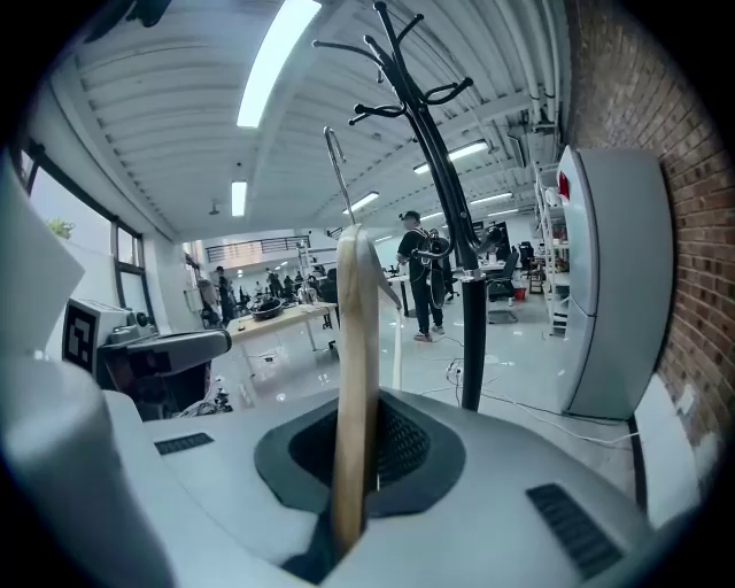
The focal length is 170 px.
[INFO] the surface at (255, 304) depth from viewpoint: 149.6 cm
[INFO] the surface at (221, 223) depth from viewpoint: 317.6 cm
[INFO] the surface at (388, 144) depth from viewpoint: 212.4 cm
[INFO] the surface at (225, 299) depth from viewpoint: 411.7 cm
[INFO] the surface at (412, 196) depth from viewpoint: 432.0 cm
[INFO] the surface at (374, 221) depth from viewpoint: 466.0 cm
